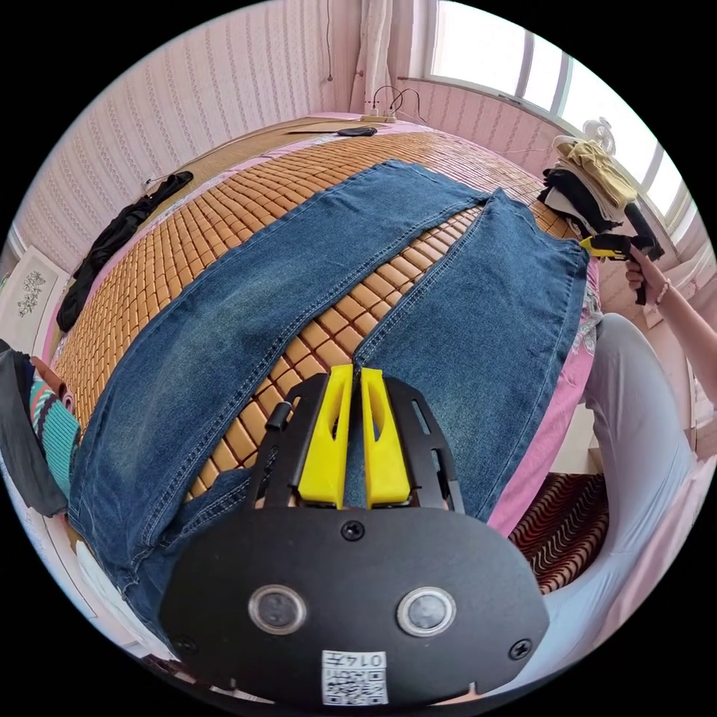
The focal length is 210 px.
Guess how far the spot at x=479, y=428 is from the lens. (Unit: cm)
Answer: 20.1 centimetres
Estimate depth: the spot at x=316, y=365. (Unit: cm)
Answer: 23.0 centimetres
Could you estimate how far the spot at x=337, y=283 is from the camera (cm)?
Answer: 26.6 centimetres
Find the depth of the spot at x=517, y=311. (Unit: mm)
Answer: 260 millimetres
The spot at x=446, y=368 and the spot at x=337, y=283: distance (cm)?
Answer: 17.5 centimetres
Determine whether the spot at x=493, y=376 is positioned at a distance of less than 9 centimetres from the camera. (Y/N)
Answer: N
